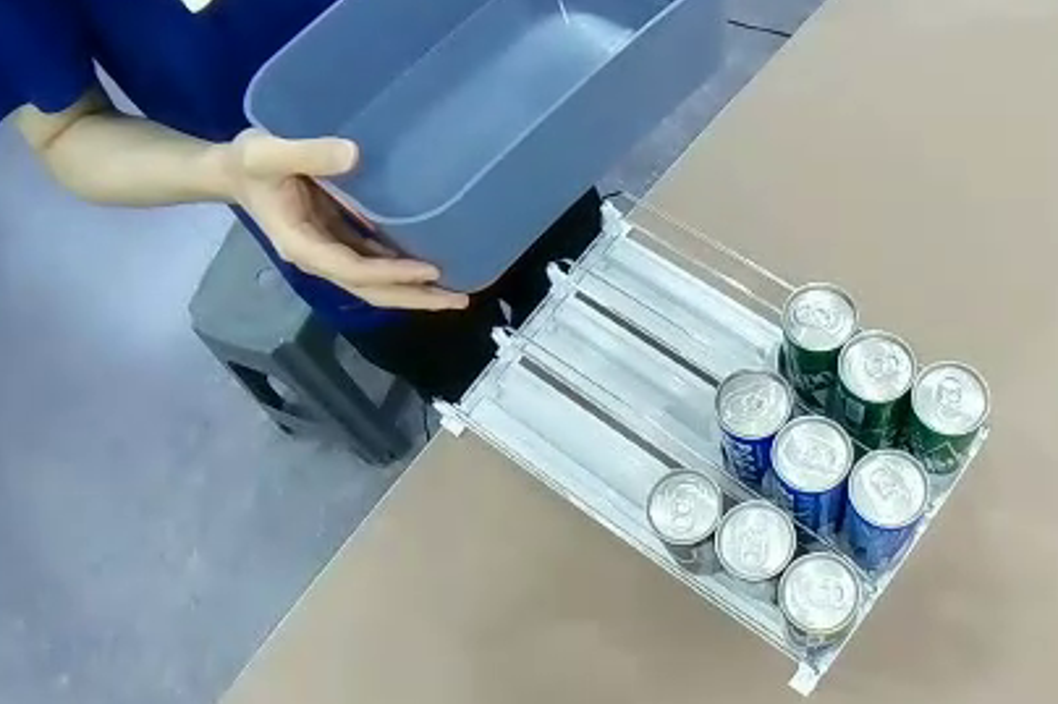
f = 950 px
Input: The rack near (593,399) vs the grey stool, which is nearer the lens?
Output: The rack
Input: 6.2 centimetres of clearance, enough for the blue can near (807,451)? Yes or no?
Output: Yes
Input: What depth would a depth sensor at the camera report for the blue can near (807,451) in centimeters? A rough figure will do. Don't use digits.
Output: Fifty-nine centimetres
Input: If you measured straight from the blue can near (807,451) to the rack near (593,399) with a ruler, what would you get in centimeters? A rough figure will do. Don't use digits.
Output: Twenty-four centimetres
